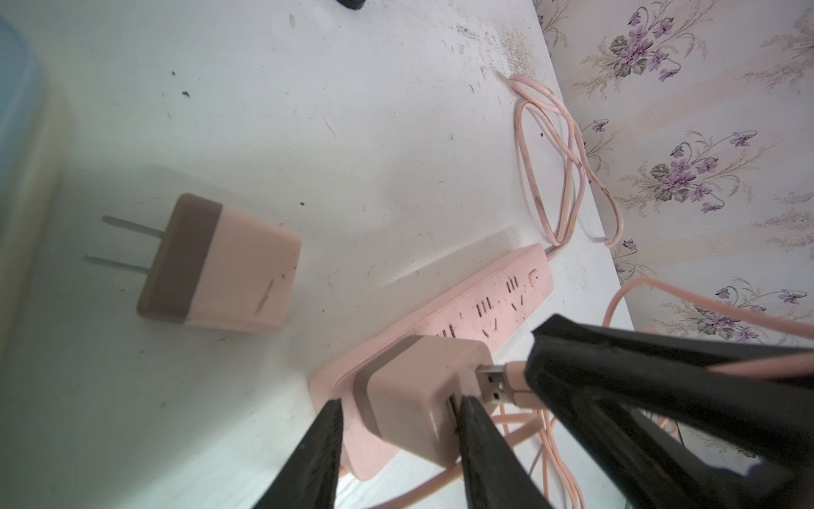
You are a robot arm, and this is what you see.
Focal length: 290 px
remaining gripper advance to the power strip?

Around 0.091 metres.

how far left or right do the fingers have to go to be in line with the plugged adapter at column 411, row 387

0.003 metres right.

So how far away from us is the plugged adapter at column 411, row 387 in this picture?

Around 0.094 metres.

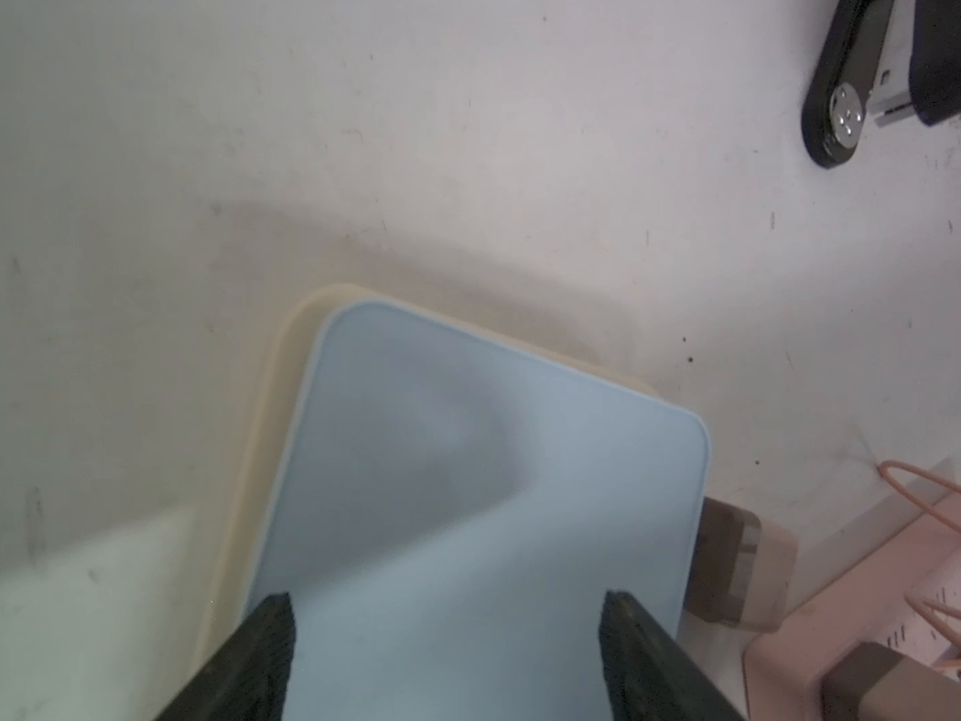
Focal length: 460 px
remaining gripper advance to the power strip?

Around 0.102 metres.

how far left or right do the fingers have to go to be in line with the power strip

0.246 metres right.

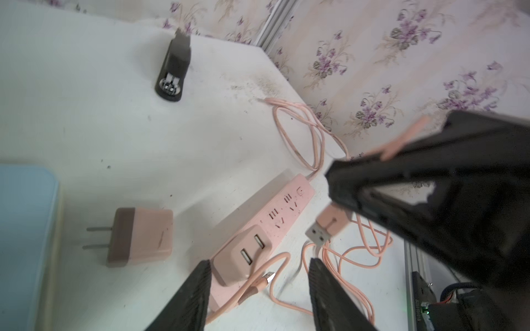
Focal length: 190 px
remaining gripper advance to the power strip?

Around 0.130 metres.

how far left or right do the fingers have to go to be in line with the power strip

0.020 metres right.

